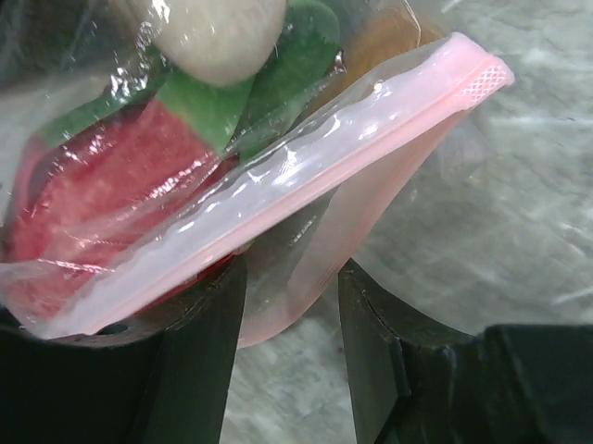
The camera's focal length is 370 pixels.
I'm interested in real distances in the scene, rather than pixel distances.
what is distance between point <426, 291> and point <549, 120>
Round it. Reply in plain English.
From point <426, 291> to point <549, 120> it is 9 cm.
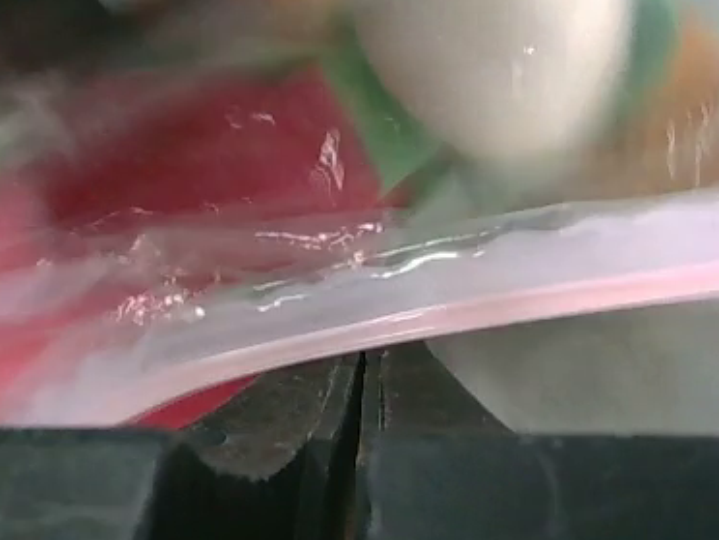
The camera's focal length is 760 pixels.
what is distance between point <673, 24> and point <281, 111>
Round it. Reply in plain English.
From point <673, 24> to point <281, 111> it is 11 cm.
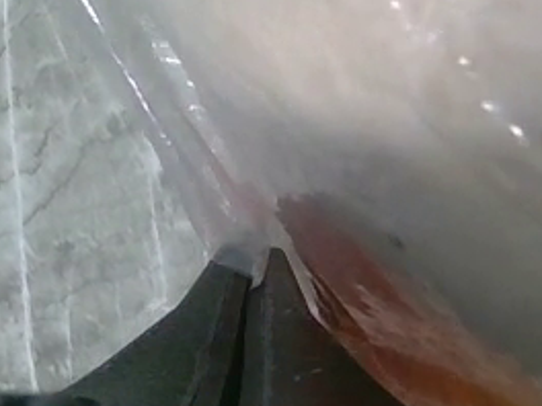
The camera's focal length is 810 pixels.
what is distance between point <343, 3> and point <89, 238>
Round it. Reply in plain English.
From point <343, 3> to point <89, 238> it is 9 cm.
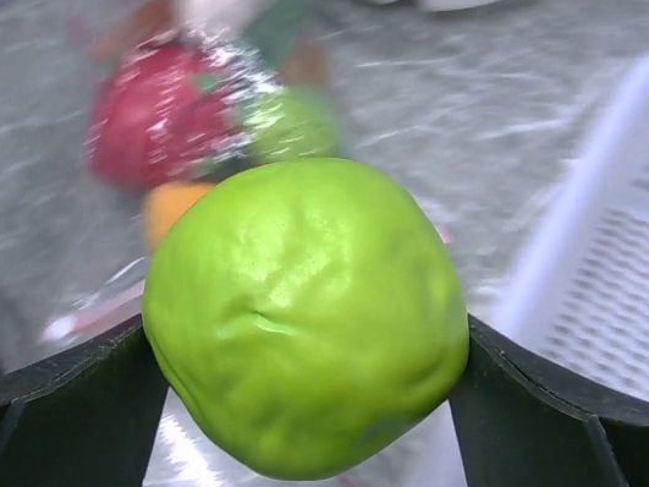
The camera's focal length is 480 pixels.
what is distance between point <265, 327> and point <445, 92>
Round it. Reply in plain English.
From point <265, 327> to point <445, 92> it is 37 cm.
